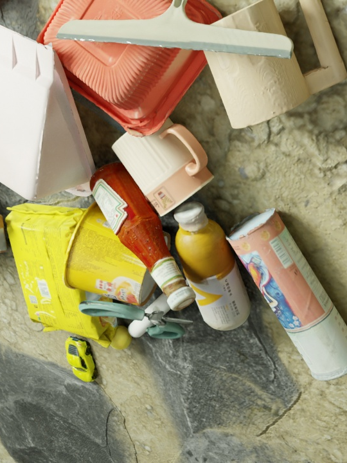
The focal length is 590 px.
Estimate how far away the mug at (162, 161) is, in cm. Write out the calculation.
Endpoints: (125, 133), (177, 206)
Physical size ≈ 10.8 cm
Size in pixels = √((177 - 125)² + (206 - 133)²) = 90 px
Distance = focal length × physical size / size in pixels = 590 × 10.8 / 90 = 70.8 cm
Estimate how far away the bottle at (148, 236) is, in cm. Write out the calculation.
Endpoints: (96, 170), (191, 303)
Physical size ≈ 20.5 cm
Size in pixels = √((191 - 96)² + (303 - 170)²) = 163 px
Distance = focal length × physical size / size in pixels = 590 × 20.5 / 163 = 74.2 cm
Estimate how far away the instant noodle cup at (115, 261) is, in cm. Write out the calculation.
Endpoints: (77, 222), (144, 304)
Physical size ≈ 14.7 cm
Size in pixels = √((144 - 77)² + (304 - 222)²) = 106 px
Distance = focal length × physical size / size in pixels = 590 × 14.7 / 106 = 81.8 cm
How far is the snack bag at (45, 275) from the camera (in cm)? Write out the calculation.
Endpoints: (10, 208), (109, 346)
Physical size ≈ 27.4 cm
Size in pixels = √((109 - 10)² + (346 - 208)²) = 170 px
Distance = focal length × physical size / size in pixels = 590 × 27.4 / 170 = 95.1 cm
